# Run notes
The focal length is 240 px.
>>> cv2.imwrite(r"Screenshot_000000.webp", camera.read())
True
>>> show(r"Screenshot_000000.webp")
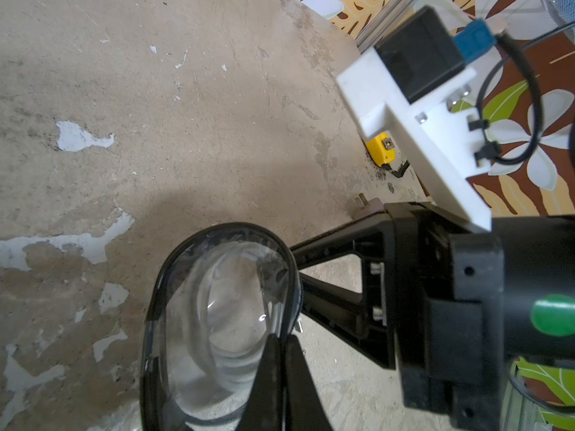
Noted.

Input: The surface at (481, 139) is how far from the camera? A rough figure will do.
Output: 11 centimetres
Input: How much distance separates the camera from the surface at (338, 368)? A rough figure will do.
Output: 22 centimetres
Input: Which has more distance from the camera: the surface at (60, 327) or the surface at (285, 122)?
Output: the surface at (285, 122)
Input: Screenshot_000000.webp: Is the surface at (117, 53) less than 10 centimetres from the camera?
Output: no
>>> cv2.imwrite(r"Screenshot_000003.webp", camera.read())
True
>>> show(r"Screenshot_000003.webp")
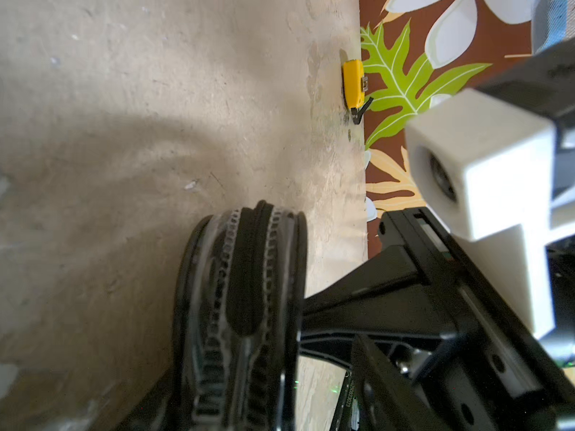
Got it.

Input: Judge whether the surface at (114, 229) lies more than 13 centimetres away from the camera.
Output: no
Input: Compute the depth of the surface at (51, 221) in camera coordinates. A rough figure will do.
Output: 6 centimetres
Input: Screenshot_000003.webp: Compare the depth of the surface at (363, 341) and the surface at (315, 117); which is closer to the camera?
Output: the surface at (363, 341)
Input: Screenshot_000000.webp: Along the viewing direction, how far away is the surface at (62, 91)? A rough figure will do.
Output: 15 centimetres
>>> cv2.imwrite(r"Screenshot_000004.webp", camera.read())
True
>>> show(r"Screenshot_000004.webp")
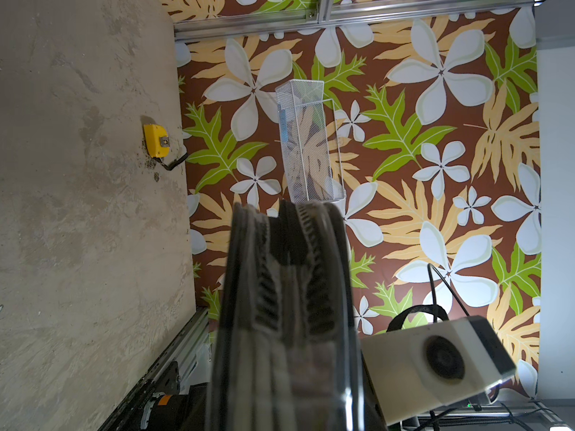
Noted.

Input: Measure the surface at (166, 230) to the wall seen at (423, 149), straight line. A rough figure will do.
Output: 67 centimetres
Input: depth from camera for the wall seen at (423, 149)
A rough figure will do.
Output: 66 centimetres
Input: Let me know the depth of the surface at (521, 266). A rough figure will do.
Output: 68 centimetres
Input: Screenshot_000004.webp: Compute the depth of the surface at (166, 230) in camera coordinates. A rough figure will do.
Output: 52 centimetres
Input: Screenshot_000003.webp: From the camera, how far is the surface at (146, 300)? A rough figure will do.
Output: 9 centimetres
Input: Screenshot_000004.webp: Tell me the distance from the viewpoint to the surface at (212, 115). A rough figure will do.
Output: 68 centimetres
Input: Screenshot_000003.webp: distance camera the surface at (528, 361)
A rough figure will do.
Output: 9 centimetres
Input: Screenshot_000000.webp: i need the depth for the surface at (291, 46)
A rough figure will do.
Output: 37 centimetres
